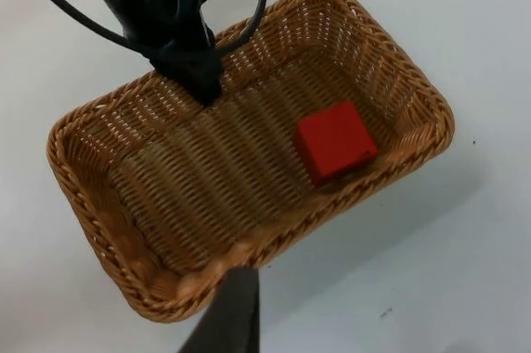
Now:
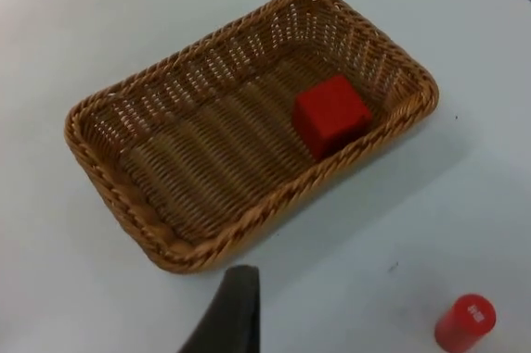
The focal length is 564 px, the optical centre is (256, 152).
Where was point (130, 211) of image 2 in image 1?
[111, 248]
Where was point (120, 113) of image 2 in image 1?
[109, 125]
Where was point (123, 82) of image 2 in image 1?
[113, 94]
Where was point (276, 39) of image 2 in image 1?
[284, 40]
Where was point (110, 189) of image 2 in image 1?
[92, 221]
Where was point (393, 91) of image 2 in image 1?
[405, 113]
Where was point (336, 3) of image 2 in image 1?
[353, 6]
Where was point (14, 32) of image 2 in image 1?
[4, 9]
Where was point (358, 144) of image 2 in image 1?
[360, 185]
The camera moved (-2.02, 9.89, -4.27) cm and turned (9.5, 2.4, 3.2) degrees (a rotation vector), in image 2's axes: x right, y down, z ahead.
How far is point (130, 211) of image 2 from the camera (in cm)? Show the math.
In image 1: (111, 248)
Lens distortion: small
With the camera's turn undone = (111, 248) rotated by (-9.5, -2.4, -3.2) degrees = (87, 359)
Shift in y = 359 - 211 = 148 px
Pixels from centre = 359 - 152 = 207 px
Depth = (focal length * move down - pixels from centre * move ahead) / shift = (564 * 9.89 - 207 * (-4.27)) / 148 = (5577.96 - (-883.89)) / 148 = 6461.85 / 148 = 43.7 cm
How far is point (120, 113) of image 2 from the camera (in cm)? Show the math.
In image 1: (109, 125)
Lens distortion: small
With the camera's turn undone = (109, 125) rotated by (-9.5, -2.4, -3.2) degrees = (84, 228)
Shift in y = 228 - 113 = 115 px
Pixels from centre = 228 - 152 = 76 px
Depth = (focal length * move down - pixels from centre * move ahead) / shift = (564 * 9.89 - 76 * (-4.27)) / 115 = (5577.96 - (-324.52)) / 115 = 5902.48 / 115 = 51.3 cm
